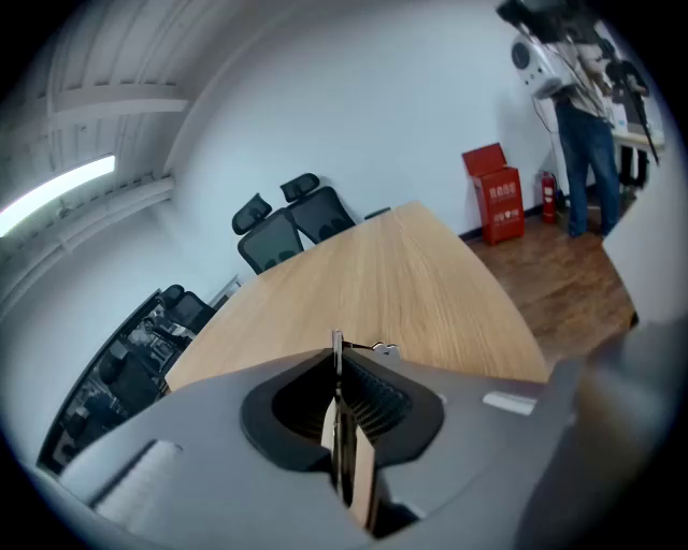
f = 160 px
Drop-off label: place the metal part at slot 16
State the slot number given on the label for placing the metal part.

The metal part should go at slot 16.

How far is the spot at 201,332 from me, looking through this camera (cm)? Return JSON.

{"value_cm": 62.2}

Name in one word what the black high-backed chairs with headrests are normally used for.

Sitting

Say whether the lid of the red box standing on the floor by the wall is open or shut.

Open

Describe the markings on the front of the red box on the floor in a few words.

White lettering and symbols

